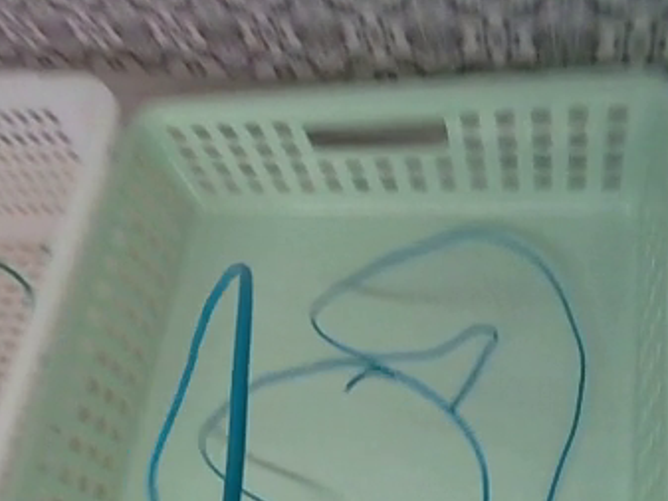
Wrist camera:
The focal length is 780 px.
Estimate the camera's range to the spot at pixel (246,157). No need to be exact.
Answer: 41 cm.
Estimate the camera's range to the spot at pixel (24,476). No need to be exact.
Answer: 31 cm.
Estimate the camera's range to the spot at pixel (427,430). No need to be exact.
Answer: 36 cm.
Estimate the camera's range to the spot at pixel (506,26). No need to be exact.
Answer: 38 cm.
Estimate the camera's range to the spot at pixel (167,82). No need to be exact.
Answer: 49 cm.
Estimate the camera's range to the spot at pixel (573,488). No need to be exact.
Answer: 34 cm.
